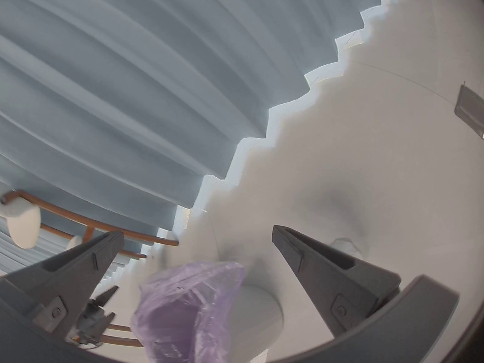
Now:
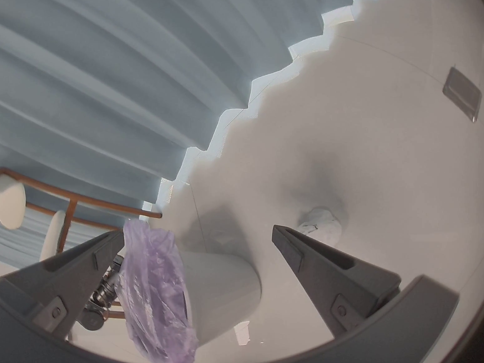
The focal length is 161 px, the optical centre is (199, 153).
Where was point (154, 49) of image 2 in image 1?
[174, 81]
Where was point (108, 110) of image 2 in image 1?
[127, 139]
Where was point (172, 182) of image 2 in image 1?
[189, 210]
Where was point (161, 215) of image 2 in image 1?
[177, 243]
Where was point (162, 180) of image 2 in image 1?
[179, 207]
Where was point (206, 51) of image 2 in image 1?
[226, 83]
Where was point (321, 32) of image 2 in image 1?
[336, 59]
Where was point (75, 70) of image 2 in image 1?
[95, 101]
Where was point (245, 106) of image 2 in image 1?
[263, 136]
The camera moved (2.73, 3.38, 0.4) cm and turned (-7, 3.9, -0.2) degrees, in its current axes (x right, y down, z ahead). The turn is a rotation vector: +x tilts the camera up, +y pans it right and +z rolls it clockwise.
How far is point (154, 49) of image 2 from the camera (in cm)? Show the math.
Same point in image 1: (174, 81)
Lens distortion: too large to triangulate
Estimated depth ~ 39.3 cm
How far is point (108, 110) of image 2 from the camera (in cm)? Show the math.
Same point in image 1: (127, 139)
Lens distortion: too large to triangulate
Estimated depth ~ 49.6 cm
